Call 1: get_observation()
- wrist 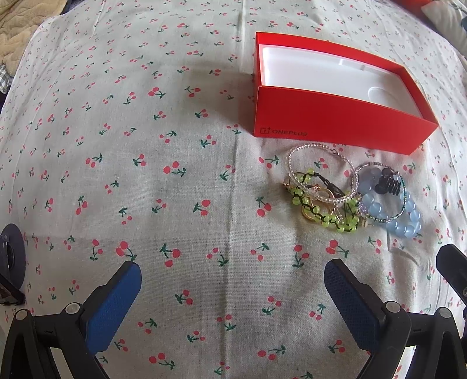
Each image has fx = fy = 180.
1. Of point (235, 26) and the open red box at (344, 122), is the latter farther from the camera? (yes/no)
No
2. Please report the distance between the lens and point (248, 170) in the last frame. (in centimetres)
16.9 centimeters
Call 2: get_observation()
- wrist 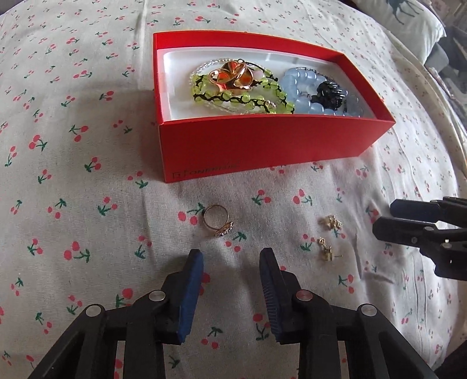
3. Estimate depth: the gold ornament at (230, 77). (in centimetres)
11.5 centimeters
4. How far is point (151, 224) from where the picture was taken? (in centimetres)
11.7 centimeters
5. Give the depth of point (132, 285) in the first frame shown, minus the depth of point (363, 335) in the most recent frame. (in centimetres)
4.0 centimeters
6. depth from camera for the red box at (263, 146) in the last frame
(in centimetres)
12.6 centimeters
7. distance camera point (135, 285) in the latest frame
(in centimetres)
10.3 centimeters
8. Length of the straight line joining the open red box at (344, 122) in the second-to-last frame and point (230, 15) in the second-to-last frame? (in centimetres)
25.5 centimeters
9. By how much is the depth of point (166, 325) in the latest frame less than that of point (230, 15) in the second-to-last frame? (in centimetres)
17.8 centimeters
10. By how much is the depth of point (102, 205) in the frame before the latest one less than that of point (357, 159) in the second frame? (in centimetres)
2.4 centimeters
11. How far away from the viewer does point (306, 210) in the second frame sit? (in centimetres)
14.8 centimeters
